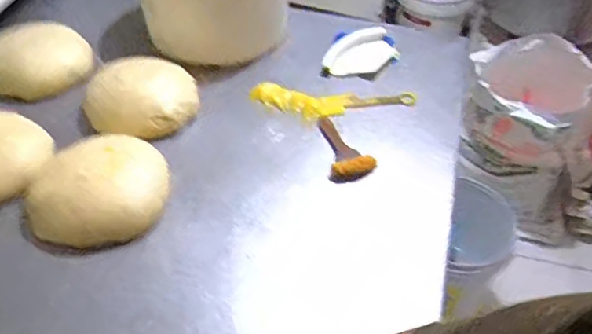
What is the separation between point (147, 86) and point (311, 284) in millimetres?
406

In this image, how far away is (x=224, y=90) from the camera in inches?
37.68

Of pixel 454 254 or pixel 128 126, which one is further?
pixel 454 254

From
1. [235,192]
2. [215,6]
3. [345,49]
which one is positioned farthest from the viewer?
[345,49]

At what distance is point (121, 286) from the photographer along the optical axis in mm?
687

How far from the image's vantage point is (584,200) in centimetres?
168.5

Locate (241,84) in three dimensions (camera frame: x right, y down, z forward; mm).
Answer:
(-97, -146, 984)

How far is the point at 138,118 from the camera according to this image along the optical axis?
2.785ft

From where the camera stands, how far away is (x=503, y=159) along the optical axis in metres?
1.691

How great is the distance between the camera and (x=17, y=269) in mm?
702

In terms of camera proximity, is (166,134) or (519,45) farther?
(519,45)

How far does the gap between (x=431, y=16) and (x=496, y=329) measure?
212.1cm

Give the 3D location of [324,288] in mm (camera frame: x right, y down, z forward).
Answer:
(37, 159, 726)

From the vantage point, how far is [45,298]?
0.680 metres

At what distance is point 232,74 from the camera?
101.4 centimetres

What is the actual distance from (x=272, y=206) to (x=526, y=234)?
1.242 metres

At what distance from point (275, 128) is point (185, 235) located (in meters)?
0.232

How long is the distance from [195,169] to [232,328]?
27.4cm

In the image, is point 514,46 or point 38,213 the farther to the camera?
point 514,46

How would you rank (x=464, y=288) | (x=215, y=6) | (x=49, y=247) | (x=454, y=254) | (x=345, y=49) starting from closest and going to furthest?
(x=49, y=247), (x=215, y=6), (x=345, y=49), (x=464, y=288), (x=454, y=254)

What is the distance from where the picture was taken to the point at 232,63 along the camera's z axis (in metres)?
1.039

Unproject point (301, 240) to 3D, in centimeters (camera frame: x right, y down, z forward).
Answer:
(0.7, 10.1, 76.6)

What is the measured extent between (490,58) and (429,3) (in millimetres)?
792
